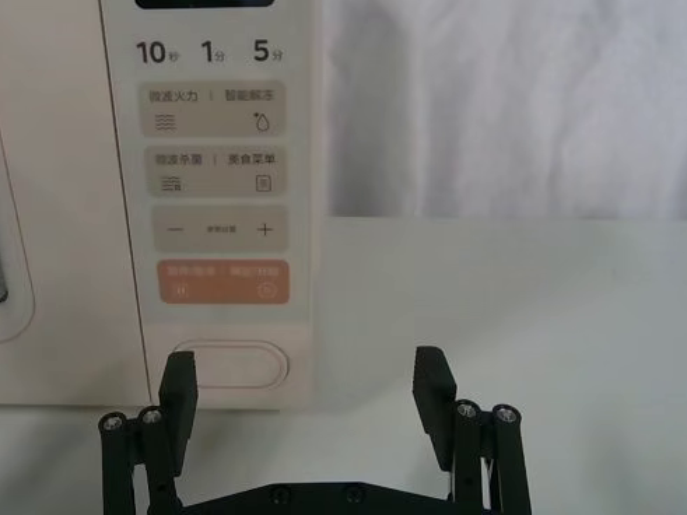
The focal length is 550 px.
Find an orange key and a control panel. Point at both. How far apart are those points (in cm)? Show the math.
Orange key: pixel (224, 283), depth ~ 24.6 cm
Control panel: pixel (210, 123), depth ~ 21.9 cm
Offset across the image ~ 6.8 cm
Depth offset = 24.6 - 21.9 = 2.7 cm
Straight-line distance = sqrt(offset across the image**2 + depth offset**2) = sqrt(6.8**2 + 2.7**2) = 7.3 cm
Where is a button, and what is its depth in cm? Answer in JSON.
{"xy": [237, 365], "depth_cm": 26.2}
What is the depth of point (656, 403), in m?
0.295
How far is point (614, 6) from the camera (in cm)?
50.5
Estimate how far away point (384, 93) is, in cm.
55.3
